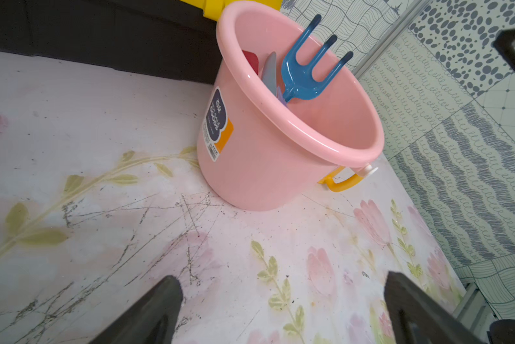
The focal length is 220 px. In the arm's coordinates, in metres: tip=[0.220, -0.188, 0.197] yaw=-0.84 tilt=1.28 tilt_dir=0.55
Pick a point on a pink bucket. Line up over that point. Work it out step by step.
Pink bucket: at (268, 148)
Where the gripper would land: (185, 339)
Offset right in the picture ~ 0.007 m
Offset up in the picture ~ 0.121 m
Picture right, in the arm's axes = (cos(yaw), sin(yaw)) = (cos(-0.84), sin(-0.84)) = (0.667, -0.745)
Picture up, in the arm's axes = (-sin(yaw), cos(yaw)) = (0.745, 0.667)
Move = offset right * picture right + offset up * picture up = 0.007 * (0.667, -0.745) + 0.121 * (0.745, 0.667) = (0.095, 0.075) m
Target = tip + move = (0.220, -0.188) + (0.095, 0.075) = (0.315, -0.113) m
Distance to move = sqrt(0.095**2 + 0.075**2) = 0.121 m
Already lined up (within 0.02 m)? 0.121 >= 0.02, so no
